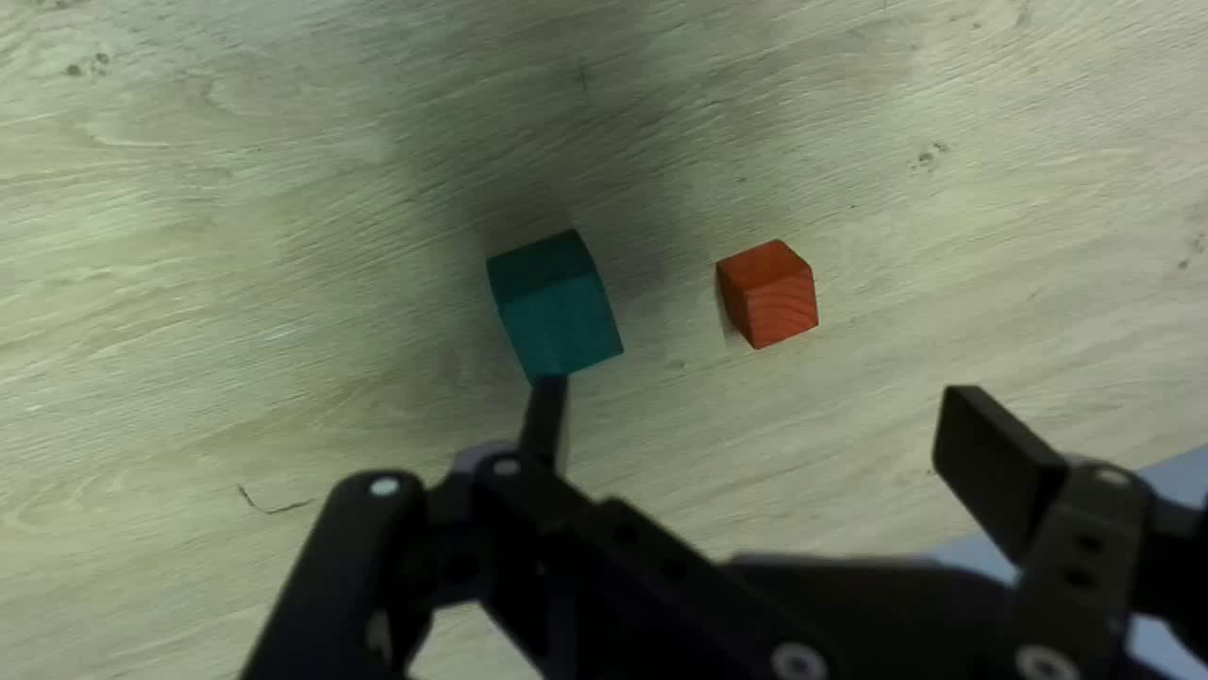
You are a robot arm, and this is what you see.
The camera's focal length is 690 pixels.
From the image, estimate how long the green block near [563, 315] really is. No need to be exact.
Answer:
7 centimetres
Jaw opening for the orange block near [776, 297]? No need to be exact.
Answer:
5 centimetres
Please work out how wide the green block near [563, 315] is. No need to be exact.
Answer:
5 centimetres
